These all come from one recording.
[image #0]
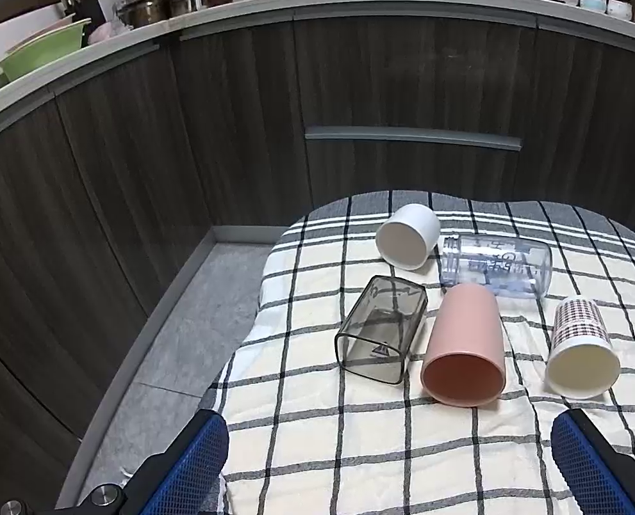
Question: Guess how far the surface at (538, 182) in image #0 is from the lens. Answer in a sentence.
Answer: The surface at (538, 182) in image #0 sits 95.8 cm from the camera.

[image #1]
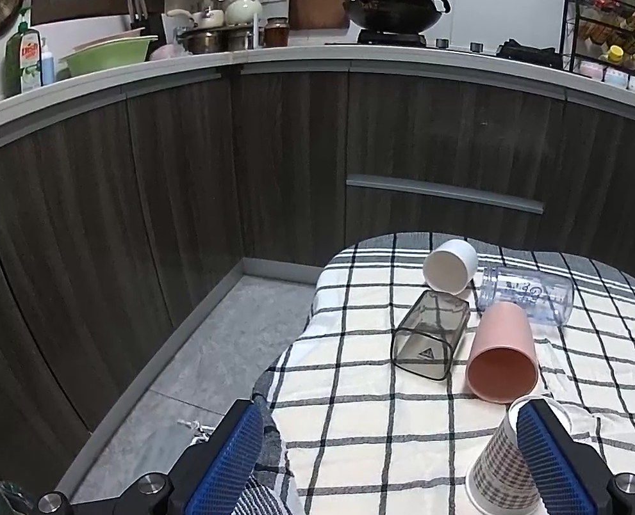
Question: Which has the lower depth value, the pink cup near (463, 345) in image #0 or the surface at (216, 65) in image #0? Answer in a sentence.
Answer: Comparing the pink cup near (463, 345) in image #0 and the surface at (216, 65) in image #0, the smaller distance from the camera belongs to the pink cup near (463, 345) in image #0.

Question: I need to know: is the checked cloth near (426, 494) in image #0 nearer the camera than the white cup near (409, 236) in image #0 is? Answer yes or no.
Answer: yes

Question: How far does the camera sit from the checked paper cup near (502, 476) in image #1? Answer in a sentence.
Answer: From the look of it, the checked paper cup near (502, 476) in image #1 is 22.8 cm from the camera.

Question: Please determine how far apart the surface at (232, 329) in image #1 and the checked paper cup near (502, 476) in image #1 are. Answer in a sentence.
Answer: In the real scene, the surface at (232, 329) in image #1 and the checked paper cup near (502, 476) in image #1 are separated by 109.3 cm, point to point.

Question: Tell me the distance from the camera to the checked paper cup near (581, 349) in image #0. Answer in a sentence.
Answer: The checked paper cup near (581, 349) in image #0 sits 27.4 cm from the camera.

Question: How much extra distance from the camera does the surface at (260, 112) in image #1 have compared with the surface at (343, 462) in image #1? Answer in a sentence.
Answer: The offset in depth of the surface at (260, 112) in image #1 relative to the surface at (343, 462) in image #1 is 85.0 cm.

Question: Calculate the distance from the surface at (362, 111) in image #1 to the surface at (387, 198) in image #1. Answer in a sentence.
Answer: The straight-line distance between the surface at (362, 111) in image #1 and the surface at (387, 198) in image #1 is 27.2 cm.

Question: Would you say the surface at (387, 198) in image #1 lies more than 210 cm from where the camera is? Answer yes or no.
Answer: no

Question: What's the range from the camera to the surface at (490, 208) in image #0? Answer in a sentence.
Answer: From the lens, the surface at (490, 208) in image #0 is about 56.3 cm away.

